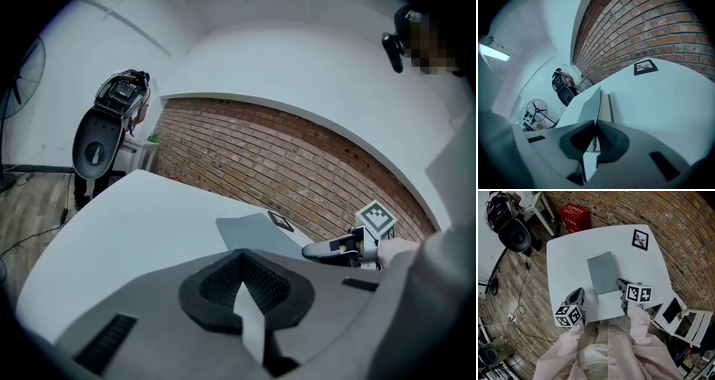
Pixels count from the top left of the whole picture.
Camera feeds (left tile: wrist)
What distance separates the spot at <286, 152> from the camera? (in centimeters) 72.9 cm
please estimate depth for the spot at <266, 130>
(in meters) 0.778 m
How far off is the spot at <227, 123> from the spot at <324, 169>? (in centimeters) 84.9 cm
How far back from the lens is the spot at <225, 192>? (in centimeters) 89.6 cm
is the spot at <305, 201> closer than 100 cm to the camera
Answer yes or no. Yes
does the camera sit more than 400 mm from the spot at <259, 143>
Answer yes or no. Yes
